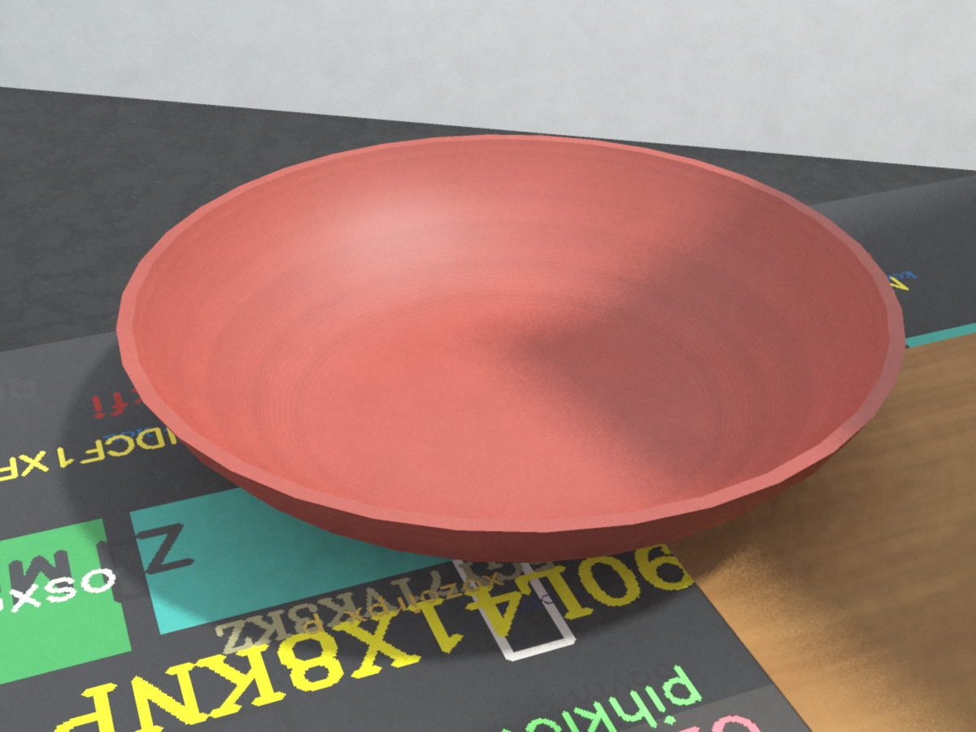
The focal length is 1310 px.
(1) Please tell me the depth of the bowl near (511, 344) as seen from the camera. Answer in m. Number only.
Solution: 0.31
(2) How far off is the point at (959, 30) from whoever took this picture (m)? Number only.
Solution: 2.35
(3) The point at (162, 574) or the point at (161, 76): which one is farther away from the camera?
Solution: point at (161, 76)
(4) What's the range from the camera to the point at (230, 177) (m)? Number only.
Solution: 2.44
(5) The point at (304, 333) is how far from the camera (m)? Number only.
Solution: 0.31
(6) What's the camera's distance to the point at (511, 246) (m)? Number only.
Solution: 0.33
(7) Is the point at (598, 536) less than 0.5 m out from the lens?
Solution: yep
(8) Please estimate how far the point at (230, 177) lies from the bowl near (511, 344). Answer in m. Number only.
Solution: 2.21
